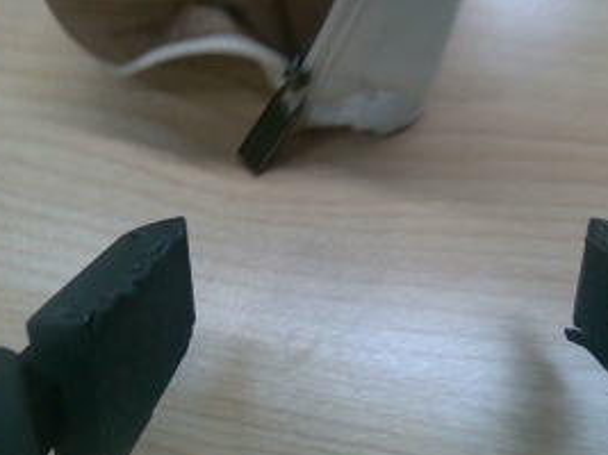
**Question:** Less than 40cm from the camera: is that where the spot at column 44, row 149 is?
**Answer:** yes

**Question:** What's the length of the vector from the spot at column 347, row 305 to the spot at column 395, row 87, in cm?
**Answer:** ~6.0cm

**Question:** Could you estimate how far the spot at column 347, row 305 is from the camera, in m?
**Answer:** Around 0.122m.

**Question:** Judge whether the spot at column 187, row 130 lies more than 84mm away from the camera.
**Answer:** yes

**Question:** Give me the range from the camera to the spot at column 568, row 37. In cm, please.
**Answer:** Its depth is about 16.1cm.

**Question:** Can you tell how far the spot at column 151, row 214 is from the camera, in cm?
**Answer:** I'd say 14.2cm.

